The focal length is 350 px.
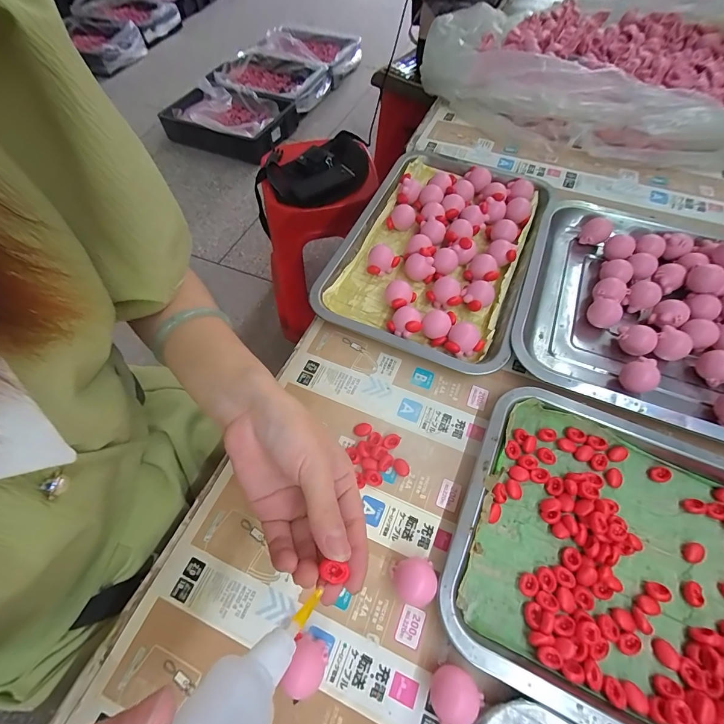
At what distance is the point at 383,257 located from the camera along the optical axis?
0.399 meters

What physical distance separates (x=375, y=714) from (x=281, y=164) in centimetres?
109.3

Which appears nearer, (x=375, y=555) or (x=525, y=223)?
(x=375, y=555)

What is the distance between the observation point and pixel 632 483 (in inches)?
11.48

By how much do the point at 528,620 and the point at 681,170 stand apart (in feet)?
1.884

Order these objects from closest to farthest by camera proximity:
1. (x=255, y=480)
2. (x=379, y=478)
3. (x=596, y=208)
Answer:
(x=255, y=480)
(x=379, y=478)
(x=596, y=208)

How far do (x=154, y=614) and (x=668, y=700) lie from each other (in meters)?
0.343

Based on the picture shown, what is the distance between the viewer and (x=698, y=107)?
1.452ft

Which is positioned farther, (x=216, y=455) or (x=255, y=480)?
(x=216, y=455)

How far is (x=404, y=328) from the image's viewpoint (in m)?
0.348

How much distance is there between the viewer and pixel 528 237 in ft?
1.399

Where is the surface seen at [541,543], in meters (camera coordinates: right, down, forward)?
(0.138, 0.141, 0.269)

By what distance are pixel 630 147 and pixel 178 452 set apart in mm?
666

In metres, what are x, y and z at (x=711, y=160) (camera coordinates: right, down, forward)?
(0.464, -0.267, 0.473)

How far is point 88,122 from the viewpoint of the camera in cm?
15.6

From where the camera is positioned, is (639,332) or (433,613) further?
(639,332)

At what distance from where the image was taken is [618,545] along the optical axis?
0.846 feet

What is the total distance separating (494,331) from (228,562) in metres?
0.311

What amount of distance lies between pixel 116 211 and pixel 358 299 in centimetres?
23.9

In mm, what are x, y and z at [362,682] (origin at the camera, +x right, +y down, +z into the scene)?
(0, 213, 228)

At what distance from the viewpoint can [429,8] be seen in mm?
1102

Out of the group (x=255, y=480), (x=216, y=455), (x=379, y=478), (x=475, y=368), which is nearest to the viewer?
(x=255, y=480)

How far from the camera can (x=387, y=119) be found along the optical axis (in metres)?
1.400
